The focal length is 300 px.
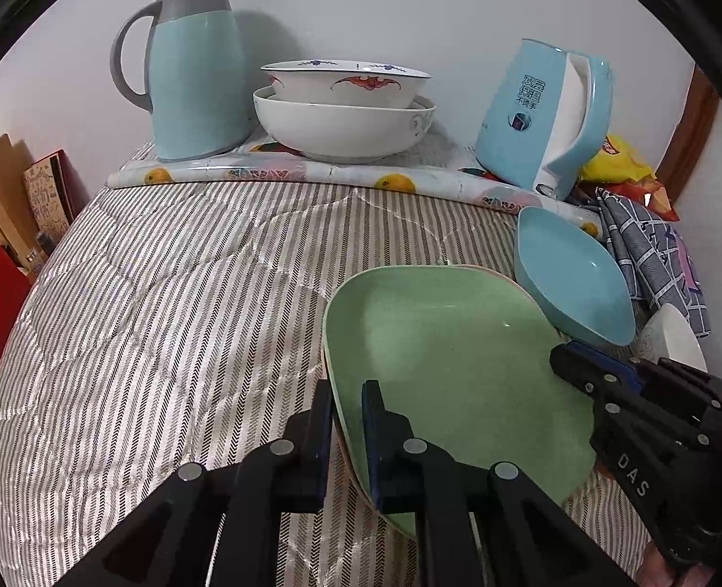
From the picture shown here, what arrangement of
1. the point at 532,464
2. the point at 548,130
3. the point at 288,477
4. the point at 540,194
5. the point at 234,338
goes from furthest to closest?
the point at 540,194
the point at 548,130
the point at 234,338
the point at 532,464
the point at 288,477

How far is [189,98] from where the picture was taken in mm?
231

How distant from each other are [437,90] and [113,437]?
1.699ft

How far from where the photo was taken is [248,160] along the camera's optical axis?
0.830ft

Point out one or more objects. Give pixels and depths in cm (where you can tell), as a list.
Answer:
- fruit-print mat [301,173]: 25.7 cm
- teal thermos jug [195,74]
- green square plate [452,359]: 15.5 cm

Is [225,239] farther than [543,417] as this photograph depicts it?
Yes

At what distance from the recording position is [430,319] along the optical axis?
166mm

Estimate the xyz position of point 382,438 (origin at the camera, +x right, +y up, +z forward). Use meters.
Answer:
(0.007, -0.043, 0.081)

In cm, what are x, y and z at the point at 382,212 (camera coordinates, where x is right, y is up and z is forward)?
(2.0, 7.2, 25.6)

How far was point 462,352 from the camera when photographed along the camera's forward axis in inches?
6.24

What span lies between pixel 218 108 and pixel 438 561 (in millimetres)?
384

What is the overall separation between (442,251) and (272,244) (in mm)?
134

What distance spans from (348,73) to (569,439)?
294 mm

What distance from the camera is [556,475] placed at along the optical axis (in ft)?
0.34

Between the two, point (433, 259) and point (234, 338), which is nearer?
point (234, 338)

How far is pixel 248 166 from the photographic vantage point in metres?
0.25

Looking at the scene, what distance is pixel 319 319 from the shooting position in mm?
183

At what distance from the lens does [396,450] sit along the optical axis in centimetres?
7.5
